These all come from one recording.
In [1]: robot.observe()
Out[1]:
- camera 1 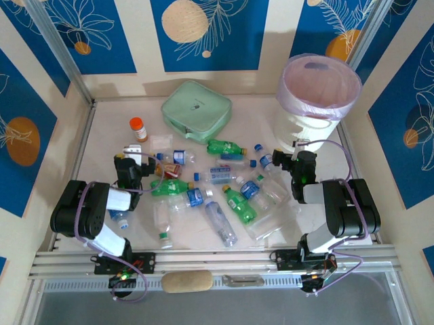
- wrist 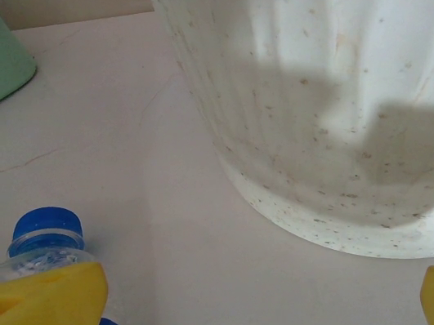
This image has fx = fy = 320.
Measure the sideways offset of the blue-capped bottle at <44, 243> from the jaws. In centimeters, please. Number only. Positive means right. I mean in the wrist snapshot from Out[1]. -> -10.4
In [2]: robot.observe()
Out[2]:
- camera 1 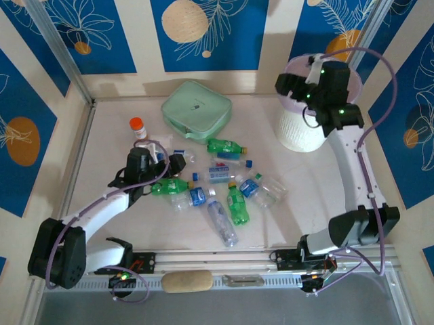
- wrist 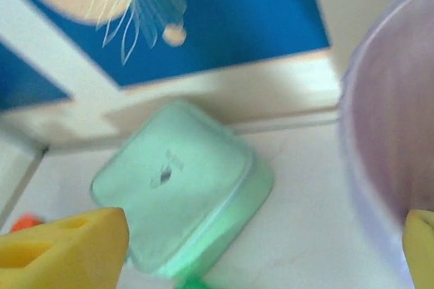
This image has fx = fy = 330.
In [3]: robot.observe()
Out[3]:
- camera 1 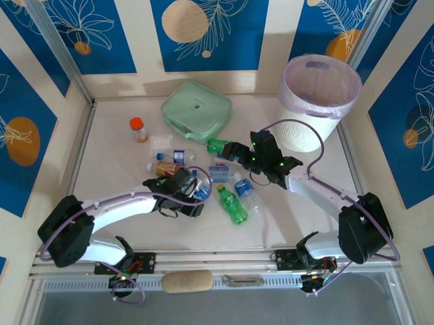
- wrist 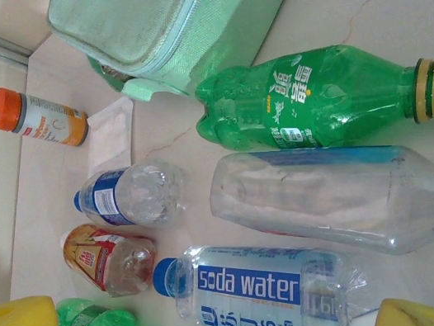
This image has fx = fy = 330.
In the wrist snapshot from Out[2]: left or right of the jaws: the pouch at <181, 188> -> left
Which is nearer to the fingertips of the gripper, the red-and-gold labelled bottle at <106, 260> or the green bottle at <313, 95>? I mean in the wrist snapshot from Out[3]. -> green bottle
